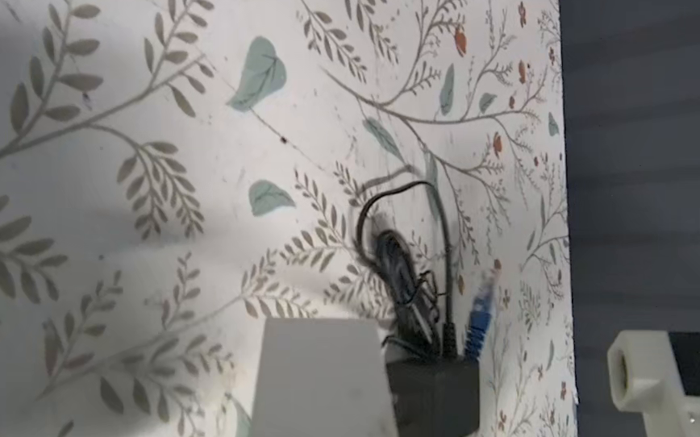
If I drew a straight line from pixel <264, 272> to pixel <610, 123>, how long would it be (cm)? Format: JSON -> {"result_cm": 48.2}
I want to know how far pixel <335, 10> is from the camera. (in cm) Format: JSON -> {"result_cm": 22.6}
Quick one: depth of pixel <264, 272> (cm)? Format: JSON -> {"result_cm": 18.5}
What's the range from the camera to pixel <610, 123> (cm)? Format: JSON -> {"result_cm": 56.0}
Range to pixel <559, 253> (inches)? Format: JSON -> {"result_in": 18.7}
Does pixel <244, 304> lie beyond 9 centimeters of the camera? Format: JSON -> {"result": true}
